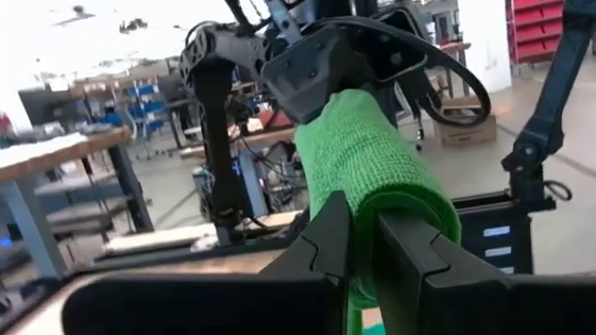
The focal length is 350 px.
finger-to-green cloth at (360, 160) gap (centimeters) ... 1.6
